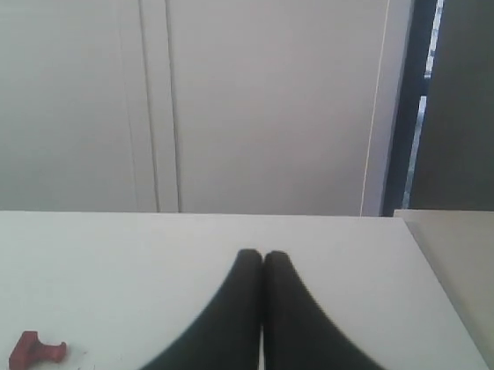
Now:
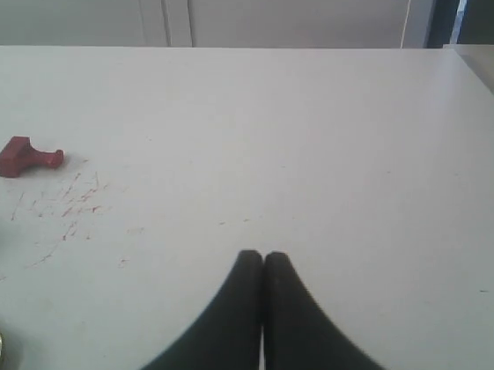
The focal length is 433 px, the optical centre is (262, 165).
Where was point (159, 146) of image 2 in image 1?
[150, 333]
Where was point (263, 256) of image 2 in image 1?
on the gripper
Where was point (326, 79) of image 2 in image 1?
[294, 251]
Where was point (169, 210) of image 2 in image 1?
out of view
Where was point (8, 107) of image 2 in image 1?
[14, 289]
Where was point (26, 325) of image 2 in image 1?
out of view
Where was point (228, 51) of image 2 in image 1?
[210, 218]
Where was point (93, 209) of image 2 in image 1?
out of view
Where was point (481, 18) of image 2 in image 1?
[424, 180]
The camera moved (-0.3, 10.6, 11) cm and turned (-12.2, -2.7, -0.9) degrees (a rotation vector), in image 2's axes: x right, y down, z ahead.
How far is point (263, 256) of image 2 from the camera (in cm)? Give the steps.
In image 1: it moves with the camera, so can't triangulate
Depth by eye ~ 10.2 cm
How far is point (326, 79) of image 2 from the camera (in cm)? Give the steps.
In image 1: (294, 251)
Lens distortion: small
With the camera's turn undone = (294, 251) rotated by (12.2, 2.7, 0.9) degrees = (313, 158)
Parallax in y = 158 - 79 = 79 px
Pixels from centre = 158 - 165 = -7 px
Depth = (focal length * move down - pixels from centre * move ahead) / parallax = (433 * 10.6 - (-7) * 11) / 79 = (4589.8 - (-77)) / 79 = 4666.8 / 79 = 59.1 cm
